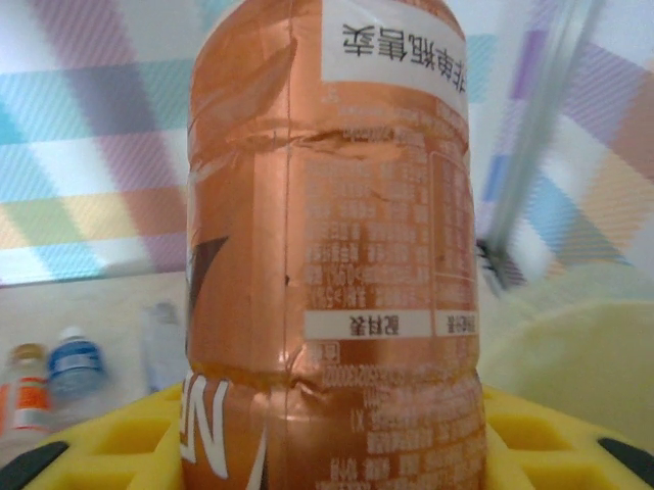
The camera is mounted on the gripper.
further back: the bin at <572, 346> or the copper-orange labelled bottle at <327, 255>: the bin
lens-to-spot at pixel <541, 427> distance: 0.07 m
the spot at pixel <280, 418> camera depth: 0.05 m
